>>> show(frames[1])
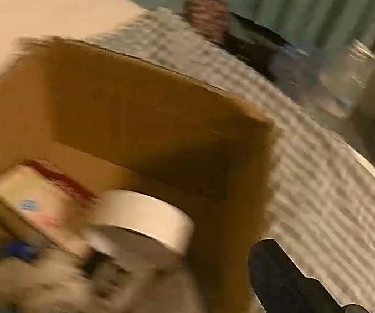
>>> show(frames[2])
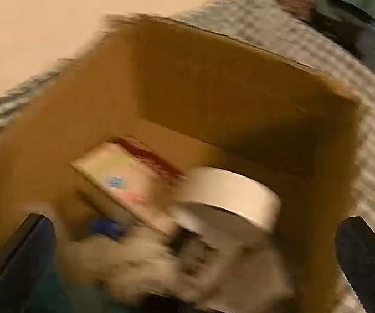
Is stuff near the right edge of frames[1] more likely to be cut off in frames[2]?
yes

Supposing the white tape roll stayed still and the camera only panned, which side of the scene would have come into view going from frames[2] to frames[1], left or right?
right

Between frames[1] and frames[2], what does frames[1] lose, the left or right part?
left

